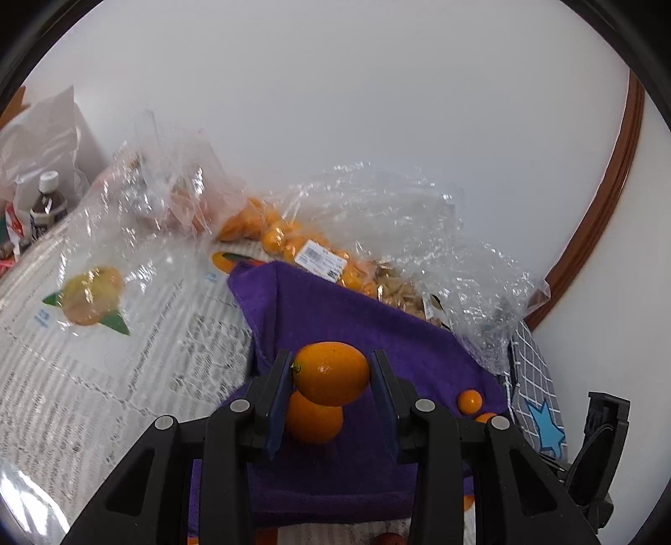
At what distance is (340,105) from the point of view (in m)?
0.306

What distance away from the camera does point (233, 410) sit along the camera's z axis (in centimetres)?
7.4

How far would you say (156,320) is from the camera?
0.166 metres

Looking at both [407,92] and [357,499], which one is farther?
[407,92]

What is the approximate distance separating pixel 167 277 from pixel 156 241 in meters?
0.037

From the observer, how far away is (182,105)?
26.5 cm

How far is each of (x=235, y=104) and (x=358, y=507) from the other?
1.501ft

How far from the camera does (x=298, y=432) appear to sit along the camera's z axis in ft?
0.474

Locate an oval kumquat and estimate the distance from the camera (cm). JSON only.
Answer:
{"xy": [332, 372], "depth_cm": 10.9}

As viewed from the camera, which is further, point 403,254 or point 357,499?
point 403,254

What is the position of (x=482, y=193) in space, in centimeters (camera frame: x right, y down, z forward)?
(28.8, -18.6, 40.9)

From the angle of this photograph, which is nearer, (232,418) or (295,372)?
(232,418)

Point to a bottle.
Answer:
[47, 206]

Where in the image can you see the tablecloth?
[84,377]

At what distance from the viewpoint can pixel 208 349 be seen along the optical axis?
177 millimetres

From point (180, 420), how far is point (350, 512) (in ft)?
0.376

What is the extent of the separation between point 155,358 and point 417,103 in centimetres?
45.5

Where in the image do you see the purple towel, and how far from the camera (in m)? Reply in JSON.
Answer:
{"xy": [336, 319], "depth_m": 0.271}

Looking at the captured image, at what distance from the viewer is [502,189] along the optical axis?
40.4 cm

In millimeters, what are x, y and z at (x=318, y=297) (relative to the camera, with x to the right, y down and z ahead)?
(-14, 6, 261)

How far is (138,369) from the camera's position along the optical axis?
0.430ft
